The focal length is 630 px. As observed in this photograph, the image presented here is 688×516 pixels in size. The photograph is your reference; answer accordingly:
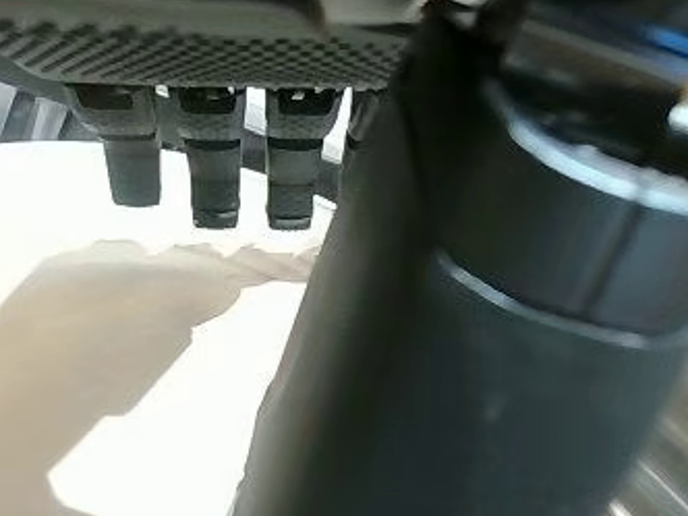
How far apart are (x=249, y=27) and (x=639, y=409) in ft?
0.17

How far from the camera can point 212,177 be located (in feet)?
0.52

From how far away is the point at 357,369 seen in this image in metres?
0.06

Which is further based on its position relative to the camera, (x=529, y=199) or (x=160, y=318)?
(x=160, y=318)

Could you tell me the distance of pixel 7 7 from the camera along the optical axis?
59 millimetres

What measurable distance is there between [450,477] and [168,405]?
0.14 meters

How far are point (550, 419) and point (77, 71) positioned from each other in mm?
69

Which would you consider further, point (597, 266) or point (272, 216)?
point (272, 216)

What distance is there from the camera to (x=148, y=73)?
0.266ft

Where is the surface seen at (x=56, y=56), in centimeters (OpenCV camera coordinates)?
(-3.5, -2.4, 7.4)

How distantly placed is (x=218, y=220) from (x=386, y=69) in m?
0.10

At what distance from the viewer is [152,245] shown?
8.18 inches

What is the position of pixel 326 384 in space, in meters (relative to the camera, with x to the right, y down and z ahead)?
(-0.002, 0.013, 0.063)

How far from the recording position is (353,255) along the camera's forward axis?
0.199ft

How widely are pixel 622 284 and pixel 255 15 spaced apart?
0.134ft

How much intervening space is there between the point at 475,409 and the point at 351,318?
0.01 metres

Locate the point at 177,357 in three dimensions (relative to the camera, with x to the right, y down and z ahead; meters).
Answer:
(-0.052, 0.031, 0.190)

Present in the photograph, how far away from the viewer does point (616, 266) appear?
53 millimetres

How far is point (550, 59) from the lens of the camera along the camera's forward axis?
0.05 meters

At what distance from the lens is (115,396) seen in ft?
0.58

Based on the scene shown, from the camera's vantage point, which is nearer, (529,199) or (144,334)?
(529,199)
